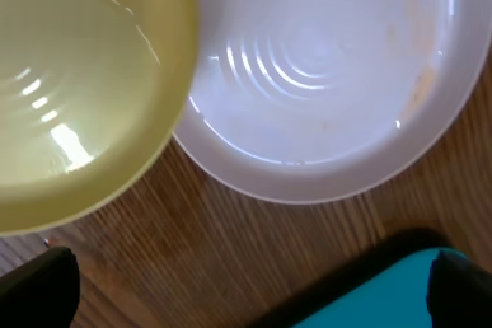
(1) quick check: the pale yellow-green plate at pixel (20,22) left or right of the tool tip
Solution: left
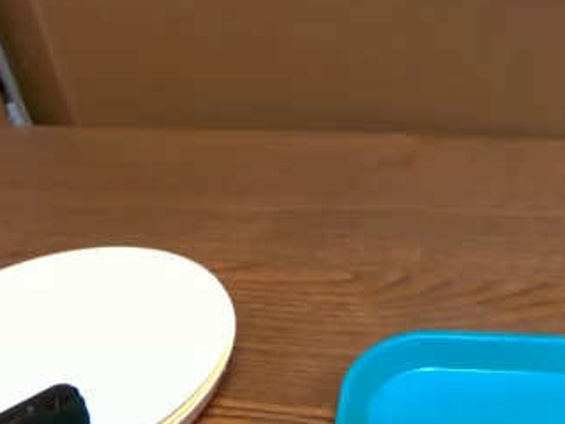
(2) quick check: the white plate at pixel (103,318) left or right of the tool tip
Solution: left
